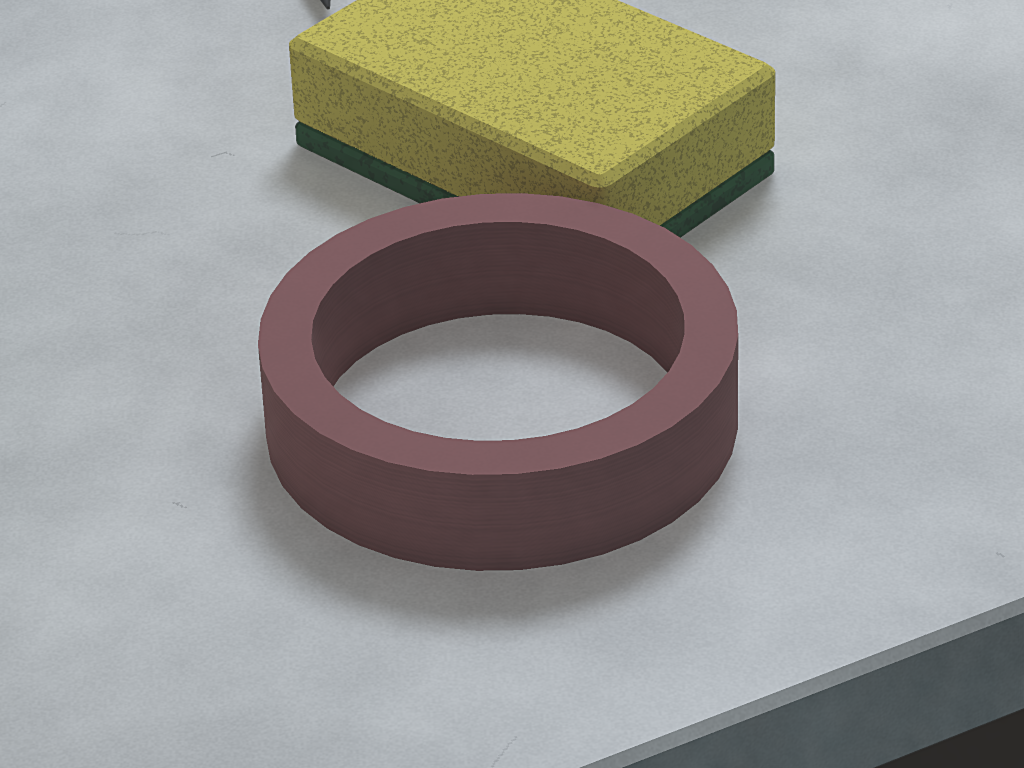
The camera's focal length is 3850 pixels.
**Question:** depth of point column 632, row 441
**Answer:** Approximately 75.0 cm.

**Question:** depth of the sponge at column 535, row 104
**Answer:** Approximately 84.0 cm.

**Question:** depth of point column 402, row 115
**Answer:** Approximately 84.9 cm.

